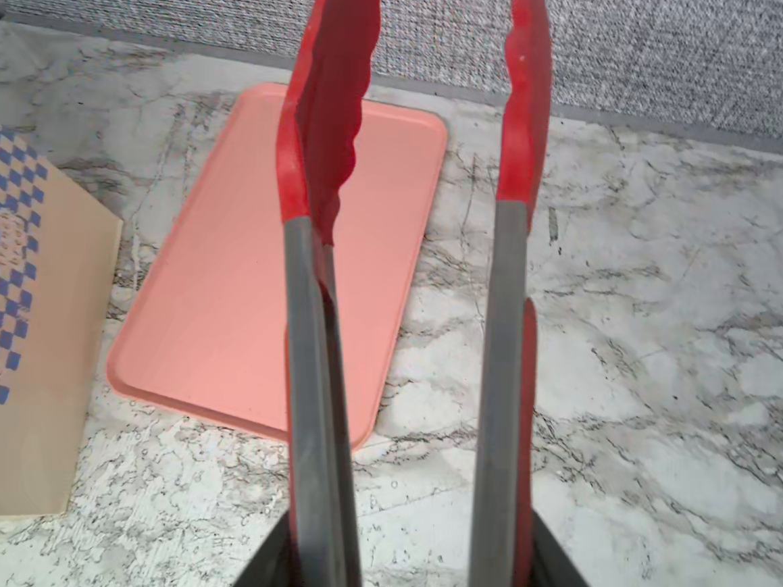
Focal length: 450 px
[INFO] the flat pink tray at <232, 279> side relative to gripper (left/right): Left.
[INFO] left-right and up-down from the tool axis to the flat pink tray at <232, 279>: Left: 18.4 cm, then down: 13.0 cm.
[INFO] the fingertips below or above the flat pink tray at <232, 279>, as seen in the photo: Below.
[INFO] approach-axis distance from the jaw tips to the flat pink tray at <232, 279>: 36.6 cm.
